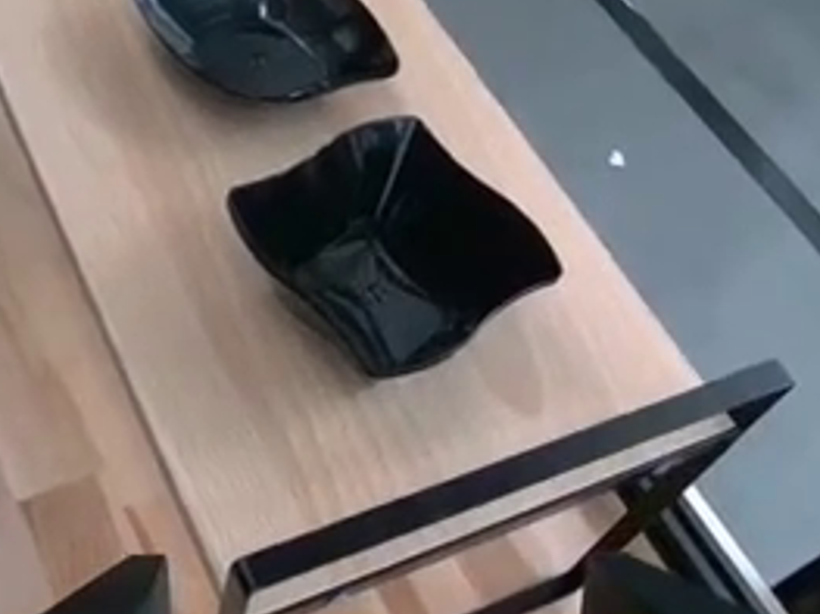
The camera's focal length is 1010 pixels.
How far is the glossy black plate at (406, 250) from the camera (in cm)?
36.3
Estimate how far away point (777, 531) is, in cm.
154.2
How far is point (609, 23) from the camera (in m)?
2.133
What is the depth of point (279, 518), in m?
0.317
